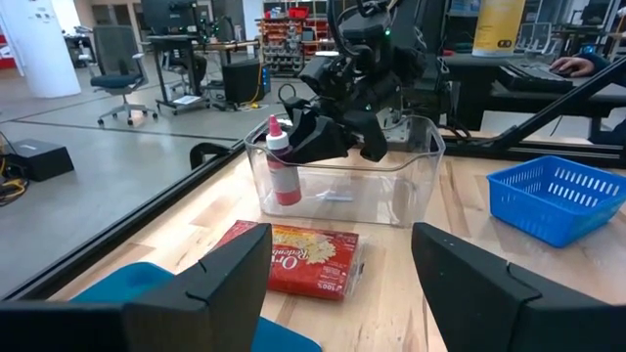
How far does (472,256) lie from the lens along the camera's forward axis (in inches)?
3.09

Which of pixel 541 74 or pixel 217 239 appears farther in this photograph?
pixel 541 74

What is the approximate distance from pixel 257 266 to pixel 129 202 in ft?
8.057

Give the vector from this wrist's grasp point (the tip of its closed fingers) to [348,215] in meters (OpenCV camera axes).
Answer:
(0.033, 0.029, 0.309)

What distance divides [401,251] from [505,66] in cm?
80.5

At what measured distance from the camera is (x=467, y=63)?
0.879 meters

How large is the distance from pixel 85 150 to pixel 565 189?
379.3cm

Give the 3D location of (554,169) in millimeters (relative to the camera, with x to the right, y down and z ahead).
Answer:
(355, -14, 467)

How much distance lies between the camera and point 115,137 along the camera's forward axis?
11.364 ft

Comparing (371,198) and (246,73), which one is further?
(246,73)

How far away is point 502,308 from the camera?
0.210ft

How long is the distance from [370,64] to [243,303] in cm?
37.8

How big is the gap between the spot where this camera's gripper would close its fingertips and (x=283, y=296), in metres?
0.225

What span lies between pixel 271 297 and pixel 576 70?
1.202 metres

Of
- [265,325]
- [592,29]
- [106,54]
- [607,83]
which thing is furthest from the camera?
[592,29]

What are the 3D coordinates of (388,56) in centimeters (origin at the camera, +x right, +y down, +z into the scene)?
(9.4, -15.7, 40.5)

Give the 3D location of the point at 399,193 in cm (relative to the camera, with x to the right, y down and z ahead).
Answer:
(10.1, 1.7, 38.4)

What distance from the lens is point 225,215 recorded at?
44.3 cm

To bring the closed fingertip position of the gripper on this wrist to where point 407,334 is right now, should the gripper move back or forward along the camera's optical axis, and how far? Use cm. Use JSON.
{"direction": "forward", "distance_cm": 15.9}

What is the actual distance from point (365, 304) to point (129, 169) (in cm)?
291.9

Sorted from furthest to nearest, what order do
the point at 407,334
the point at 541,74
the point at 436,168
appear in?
the point at 541,74 > the point at 436,168 > the point at 407,334

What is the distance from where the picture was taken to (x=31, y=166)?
2498mm

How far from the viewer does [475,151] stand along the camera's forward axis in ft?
2.021

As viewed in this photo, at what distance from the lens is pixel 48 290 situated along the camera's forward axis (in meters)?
0.310

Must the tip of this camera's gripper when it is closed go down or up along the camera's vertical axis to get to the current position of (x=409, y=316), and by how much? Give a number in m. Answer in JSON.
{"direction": "down", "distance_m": 0.106}

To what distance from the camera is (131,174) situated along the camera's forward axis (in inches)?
102.31
